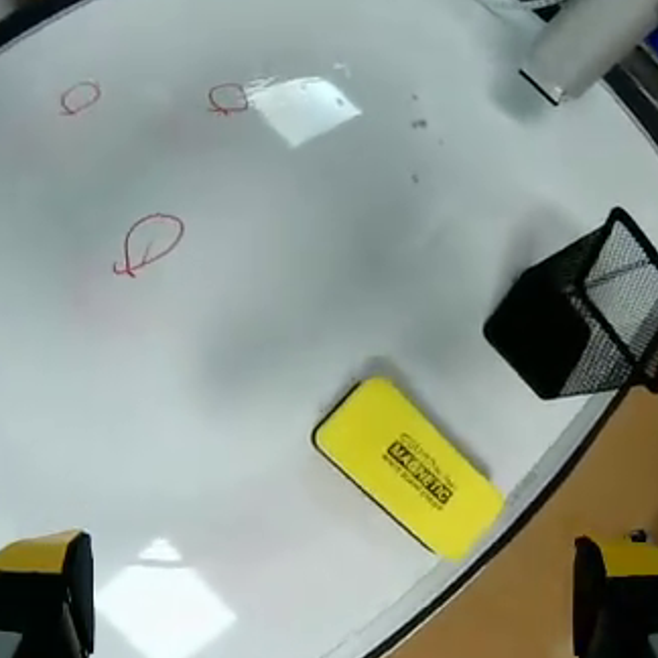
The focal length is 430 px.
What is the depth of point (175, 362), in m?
0.227
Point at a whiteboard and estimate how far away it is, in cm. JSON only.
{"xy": [256, 179], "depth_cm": 25.5}
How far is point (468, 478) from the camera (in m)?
0.221
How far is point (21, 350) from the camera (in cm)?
20.8
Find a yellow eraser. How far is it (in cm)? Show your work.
Position in the image: (374, 437)
Edge pixels: (378, 502), (444, 436)
Size in pixels = √((444 − 378)² + (502 − 436)²) = 93 px
Actual size ≈ 4.9 cm
Distance = focal length × actual size / size in pixels = 430 × 4.9 / 93 = 22.7 cm
